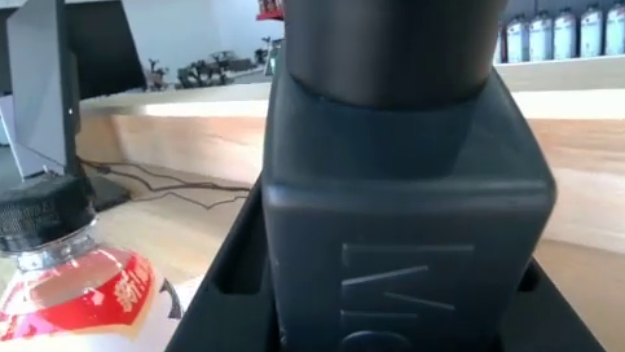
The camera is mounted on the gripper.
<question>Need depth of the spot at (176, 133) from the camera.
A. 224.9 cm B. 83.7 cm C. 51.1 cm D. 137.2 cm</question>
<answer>B</answer>
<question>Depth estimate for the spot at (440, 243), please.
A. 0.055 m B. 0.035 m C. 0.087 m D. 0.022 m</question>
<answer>A</answer>
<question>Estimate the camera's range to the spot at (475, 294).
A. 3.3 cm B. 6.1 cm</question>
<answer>B</answer>
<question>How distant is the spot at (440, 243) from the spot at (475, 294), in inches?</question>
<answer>0.5 in</answer>
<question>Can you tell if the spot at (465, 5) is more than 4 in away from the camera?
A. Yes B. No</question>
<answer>B</answer>
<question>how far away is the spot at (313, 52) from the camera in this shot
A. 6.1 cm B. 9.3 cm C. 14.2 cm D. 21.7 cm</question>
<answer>A</answer>
